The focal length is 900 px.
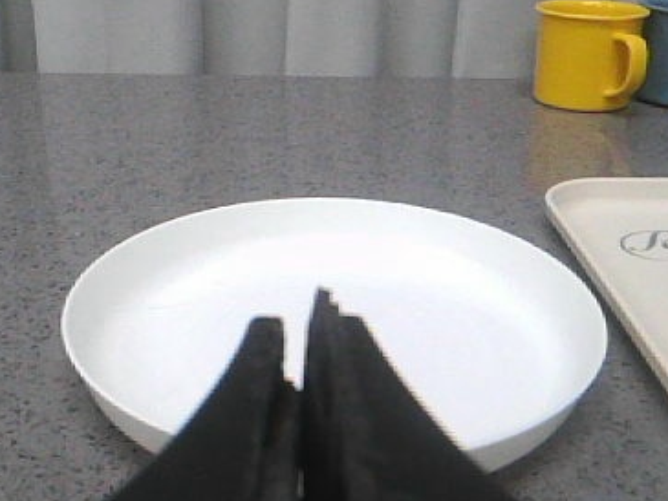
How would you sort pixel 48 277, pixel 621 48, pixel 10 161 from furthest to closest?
pixel 621 48 > pixel 10 161 > pixel 48 277

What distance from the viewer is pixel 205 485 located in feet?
0.256

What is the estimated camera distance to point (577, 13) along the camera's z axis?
2.145ft

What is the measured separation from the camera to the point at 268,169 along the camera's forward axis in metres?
0.506

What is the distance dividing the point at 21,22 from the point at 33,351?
45.4 cm

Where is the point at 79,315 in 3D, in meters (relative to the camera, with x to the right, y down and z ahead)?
(-0.086, 0.022, 0.306)

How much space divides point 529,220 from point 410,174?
83mm

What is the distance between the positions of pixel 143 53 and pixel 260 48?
92mm

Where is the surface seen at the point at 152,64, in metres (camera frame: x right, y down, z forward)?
(-0.143, -0.146, 0.695)

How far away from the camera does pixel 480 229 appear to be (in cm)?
38.0

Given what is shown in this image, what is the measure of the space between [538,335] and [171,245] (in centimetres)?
15.0

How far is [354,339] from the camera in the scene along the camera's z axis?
0.110 meters

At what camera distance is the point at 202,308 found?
348mm

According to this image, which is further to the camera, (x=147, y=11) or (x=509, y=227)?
(x=147, y=11)

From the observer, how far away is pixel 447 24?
2.302ft

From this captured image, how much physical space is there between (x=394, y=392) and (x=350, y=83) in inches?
24.13

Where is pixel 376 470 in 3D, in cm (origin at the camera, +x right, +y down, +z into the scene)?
(0.4, 1.9, 8.0)

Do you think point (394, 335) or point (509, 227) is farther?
point (509, 227)

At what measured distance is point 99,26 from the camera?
2.231ft

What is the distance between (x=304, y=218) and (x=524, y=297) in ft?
0.349

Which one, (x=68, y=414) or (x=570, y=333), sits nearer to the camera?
(x=68, y=414)

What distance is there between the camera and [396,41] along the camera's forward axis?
0.707 m

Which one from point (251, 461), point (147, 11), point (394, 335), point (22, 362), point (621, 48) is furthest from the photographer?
point (147, 11)
